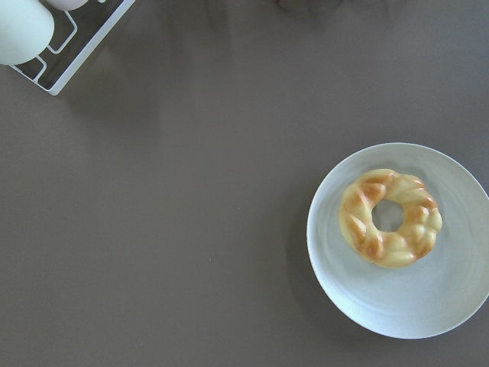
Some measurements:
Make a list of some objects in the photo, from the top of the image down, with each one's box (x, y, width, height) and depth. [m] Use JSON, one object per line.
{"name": "white cup", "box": [0, 0, 54, 65], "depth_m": 0.339}
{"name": "white dish rack", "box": [11, 0, 124, 96], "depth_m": 0.425}
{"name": "white plate", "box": [307, 143, 182, 196], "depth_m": 0.367}
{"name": "braided bread ring", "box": [338, 169, 104, 99], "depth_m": 0.359}

